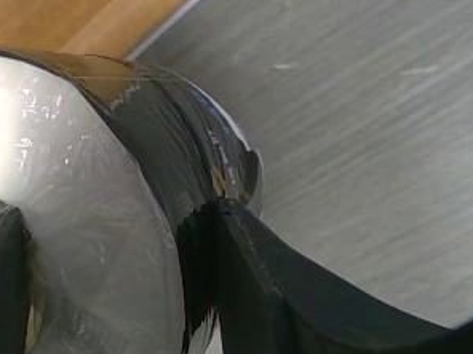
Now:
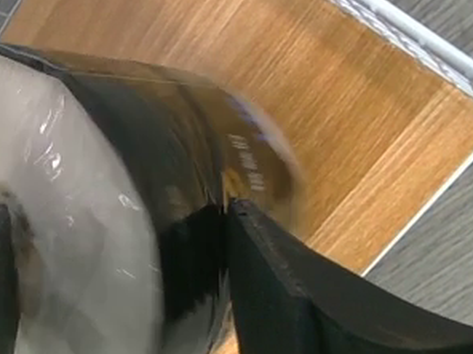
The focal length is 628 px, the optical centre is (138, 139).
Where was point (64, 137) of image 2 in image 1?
moved
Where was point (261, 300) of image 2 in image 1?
on the gripper
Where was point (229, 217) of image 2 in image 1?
on the gripper
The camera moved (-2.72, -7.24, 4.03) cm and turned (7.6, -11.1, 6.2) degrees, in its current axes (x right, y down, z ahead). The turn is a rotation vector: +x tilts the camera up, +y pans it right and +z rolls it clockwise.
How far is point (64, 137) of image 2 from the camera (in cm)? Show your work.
Match in image 1: it moved, so can't triangulate
Depth by eye ≈ 12.0 cm
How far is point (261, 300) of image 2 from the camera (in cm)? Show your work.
Match in image 1: it moves with the camera, so can't triangulate
Depth by eye ≈ 11.0 cm
